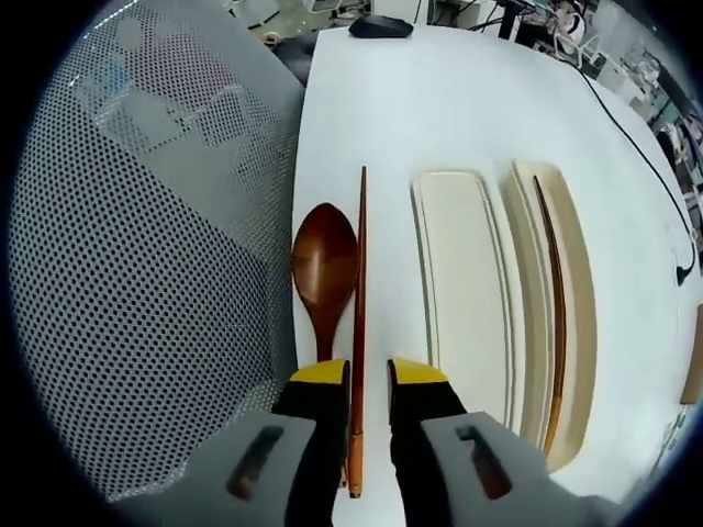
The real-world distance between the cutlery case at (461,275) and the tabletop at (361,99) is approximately 18.3 centimetres.
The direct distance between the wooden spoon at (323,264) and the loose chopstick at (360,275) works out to 2.4 centimetres.
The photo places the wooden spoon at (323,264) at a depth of 13.0 centimetres.
